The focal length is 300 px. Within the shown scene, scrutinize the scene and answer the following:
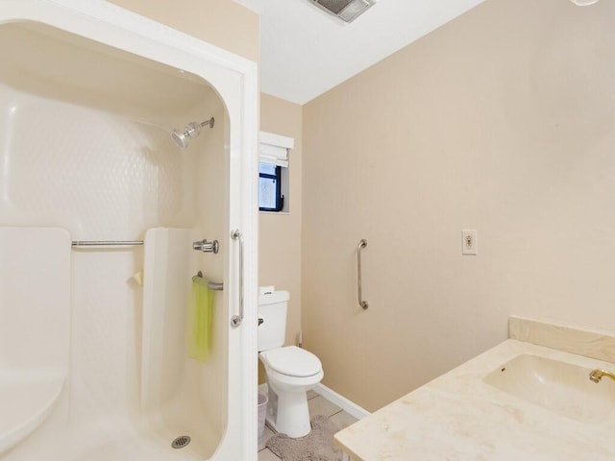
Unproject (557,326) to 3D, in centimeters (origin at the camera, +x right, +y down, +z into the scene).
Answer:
(98, 38, 118)

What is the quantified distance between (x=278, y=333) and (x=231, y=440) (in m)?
0.86

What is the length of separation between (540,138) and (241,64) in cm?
137

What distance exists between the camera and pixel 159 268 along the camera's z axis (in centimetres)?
174

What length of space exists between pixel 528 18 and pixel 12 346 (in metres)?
2.74

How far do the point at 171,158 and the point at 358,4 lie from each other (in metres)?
1.38

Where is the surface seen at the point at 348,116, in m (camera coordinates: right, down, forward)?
(0.29, -0.82, 2.16)

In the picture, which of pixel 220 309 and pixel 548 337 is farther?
pixel 220 309

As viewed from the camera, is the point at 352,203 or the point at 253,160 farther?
the point at 352,203

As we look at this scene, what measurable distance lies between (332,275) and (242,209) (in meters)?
1.09

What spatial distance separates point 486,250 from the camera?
1.42 metres

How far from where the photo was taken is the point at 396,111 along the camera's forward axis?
1.83 m

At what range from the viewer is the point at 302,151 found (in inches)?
101

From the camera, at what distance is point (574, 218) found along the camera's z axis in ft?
3.84

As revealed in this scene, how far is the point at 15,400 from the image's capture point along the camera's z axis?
4.21 feet

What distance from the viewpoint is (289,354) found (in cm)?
195

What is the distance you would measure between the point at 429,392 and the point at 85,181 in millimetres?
1908

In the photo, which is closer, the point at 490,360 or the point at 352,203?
the point at 490,360

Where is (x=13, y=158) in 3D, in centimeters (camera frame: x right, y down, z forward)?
(-144, -35, 148)

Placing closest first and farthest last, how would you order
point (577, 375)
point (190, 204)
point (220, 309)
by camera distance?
point (577, 375)
point (220, 309)
point (190, 204)

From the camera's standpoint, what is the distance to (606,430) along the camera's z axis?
66cm

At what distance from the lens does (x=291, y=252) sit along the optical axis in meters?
2.51

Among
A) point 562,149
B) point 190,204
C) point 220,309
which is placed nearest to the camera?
point 562,149
